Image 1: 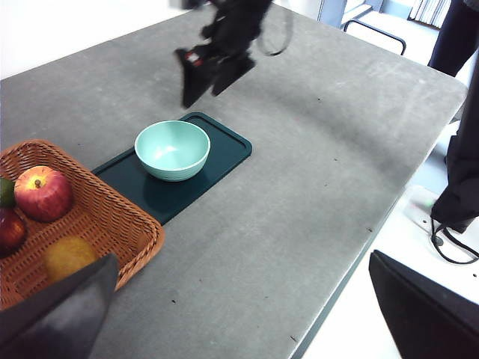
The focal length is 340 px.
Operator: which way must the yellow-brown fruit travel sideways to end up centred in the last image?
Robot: right
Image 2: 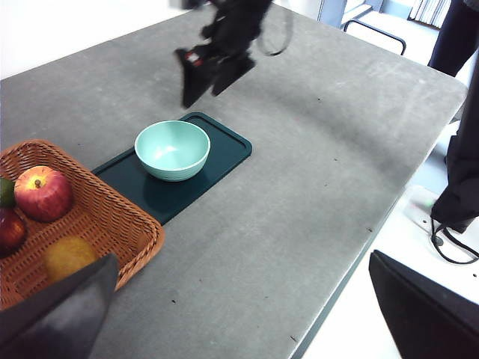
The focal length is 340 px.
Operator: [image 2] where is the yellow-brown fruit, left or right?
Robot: left
